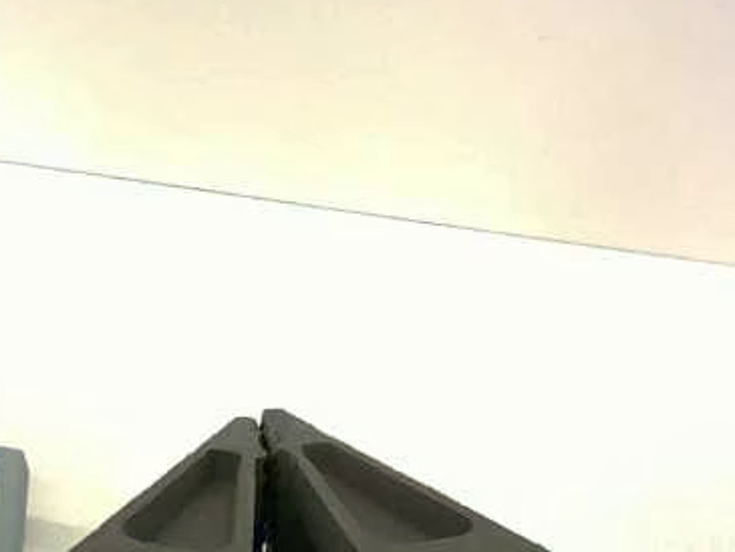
Depth to pixel (216, 266), please. Measure in millimetres.
654 millimetres
Along the viewing direction, how far away is pixel (200, 395), in millimetres?
556 millimetres
how far away is pixel (15, 234) from the camera in this shot
Measure in millimetres.
661 millimetres
